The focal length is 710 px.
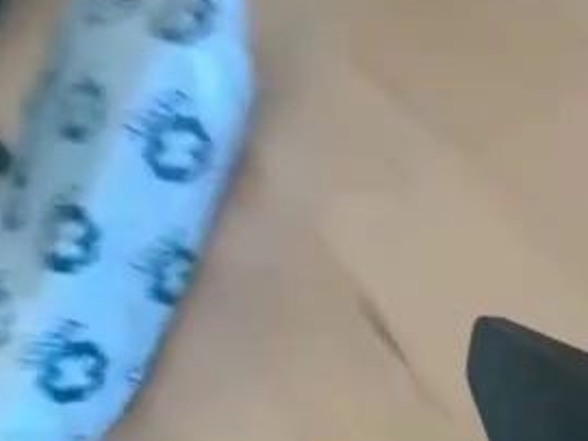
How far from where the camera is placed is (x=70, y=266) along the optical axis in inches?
9.05

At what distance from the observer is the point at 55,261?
0.228 meters

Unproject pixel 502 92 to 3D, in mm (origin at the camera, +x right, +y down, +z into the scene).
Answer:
(60, -38, 220)

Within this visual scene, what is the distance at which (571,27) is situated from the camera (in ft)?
0.702

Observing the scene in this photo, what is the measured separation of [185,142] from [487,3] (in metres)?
0.105

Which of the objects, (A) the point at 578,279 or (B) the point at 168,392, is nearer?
(A) the point at 578,279

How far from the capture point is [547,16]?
8.60 inches

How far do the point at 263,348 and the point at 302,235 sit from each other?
0.136 ft

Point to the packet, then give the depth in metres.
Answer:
(100,218), 0.233 metres

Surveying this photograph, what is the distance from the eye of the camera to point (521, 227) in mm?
208

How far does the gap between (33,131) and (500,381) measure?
0.203m

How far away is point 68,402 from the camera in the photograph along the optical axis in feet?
0.779

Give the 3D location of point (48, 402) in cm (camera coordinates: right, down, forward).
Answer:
(-8.6, 6.4, 23.3)

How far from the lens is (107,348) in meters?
0.243

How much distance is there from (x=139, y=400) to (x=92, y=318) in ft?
0.167

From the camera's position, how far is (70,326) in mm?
233
